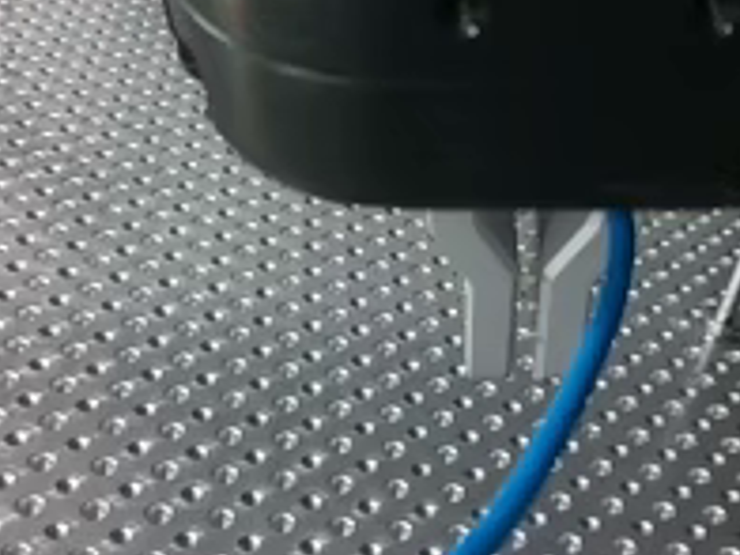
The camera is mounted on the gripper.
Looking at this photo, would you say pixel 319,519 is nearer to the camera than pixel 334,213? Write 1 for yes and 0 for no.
1
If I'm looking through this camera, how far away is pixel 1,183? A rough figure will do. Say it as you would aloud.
five hundred twenty-seven millimetres
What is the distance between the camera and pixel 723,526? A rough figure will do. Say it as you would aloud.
four hundred fourteen millimetres
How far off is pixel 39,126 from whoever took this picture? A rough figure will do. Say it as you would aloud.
five hundred seventy-five millimetres
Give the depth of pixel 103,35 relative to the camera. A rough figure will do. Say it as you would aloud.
six hundred seventy-two millimetres
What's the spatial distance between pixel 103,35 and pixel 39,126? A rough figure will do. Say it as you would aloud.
one hundred sixteen millimetres
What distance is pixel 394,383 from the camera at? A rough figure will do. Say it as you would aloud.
four hundred fifty-seven millimetres
